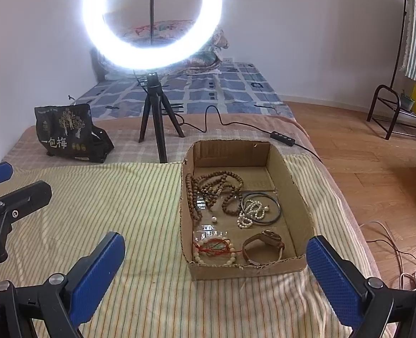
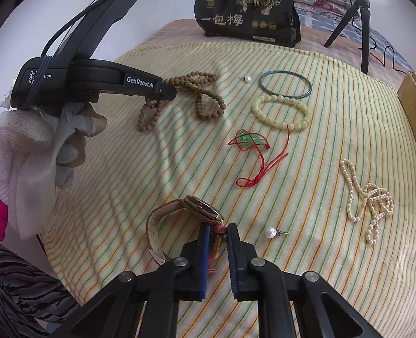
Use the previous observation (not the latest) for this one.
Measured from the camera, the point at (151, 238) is 32.4 centimeters away.
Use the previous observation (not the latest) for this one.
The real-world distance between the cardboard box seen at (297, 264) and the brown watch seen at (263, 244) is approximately 6.9 centimeters.
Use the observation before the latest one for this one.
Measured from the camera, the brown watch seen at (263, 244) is 30.6 centimeters away.
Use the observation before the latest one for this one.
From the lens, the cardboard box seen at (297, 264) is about 24.5 centimeters away.
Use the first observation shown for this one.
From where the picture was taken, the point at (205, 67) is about 115.2 centimeters away.
